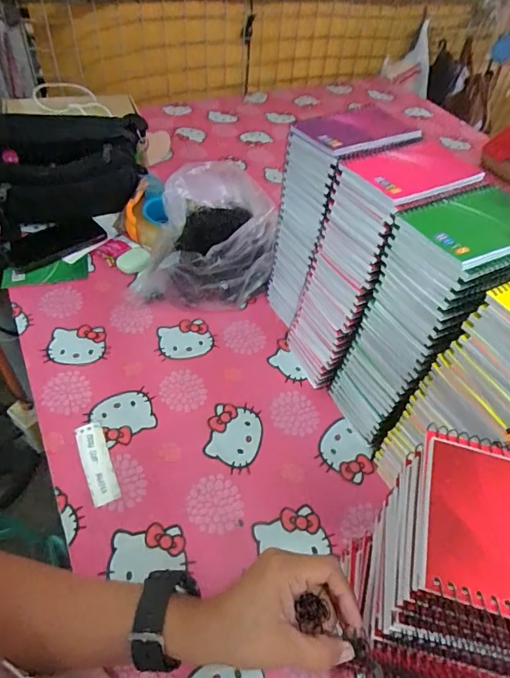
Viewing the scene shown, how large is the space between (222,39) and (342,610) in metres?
1.452

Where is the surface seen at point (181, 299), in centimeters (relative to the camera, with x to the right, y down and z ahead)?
(-11.5, -6.1, 69.0)

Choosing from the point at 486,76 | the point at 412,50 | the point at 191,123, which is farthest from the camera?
the point at 486,76

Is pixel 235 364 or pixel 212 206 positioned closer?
pixel 235 364

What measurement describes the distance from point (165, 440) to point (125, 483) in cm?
7.0

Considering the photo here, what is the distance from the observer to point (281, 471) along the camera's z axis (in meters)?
0.541

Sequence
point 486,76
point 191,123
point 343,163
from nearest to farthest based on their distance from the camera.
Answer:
point 343,163, point 191,123, point 486,76

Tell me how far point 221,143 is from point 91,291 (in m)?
0.586

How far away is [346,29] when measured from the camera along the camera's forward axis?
1.365m

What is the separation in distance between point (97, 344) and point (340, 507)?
1.314ft

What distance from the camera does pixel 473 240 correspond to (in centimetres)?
44.8

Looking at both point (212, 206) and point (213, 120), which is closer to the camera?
point (212, 206)

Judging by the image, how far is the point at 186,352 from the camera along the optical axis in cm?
65.0

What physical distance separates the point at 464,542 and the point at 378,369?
29.7cm

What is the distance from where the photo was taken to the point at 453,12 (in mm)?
1457

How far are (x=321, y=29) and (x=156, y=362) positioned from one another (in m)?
1.228

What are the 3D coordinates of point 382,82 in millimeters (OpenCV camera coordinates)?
(410, -830, 1459)

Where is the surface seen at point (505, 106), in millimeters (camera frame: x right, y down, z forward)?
(1008, -934, 1823)

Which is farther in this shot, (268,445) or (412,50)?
(412,50)

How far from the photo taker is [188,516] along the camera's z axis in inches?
19.64

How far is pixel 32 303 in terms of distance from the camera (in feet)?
2.243

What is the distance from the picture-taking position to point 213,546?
481 mm

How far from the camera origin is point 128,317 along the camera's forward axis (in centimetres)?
68.8
